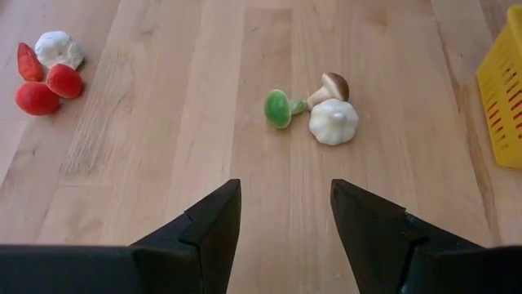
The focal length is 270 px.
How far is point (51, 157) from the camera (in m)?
0.223
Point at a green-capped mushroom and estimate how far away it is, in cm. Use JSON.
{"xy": [281, 107], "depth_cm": 20.4}
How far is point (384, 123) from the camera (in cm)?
21.8
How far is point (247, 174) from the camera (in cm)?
20.8
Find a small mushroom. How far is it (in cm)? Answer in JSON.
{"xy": [336, 89], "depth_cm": 20.5}
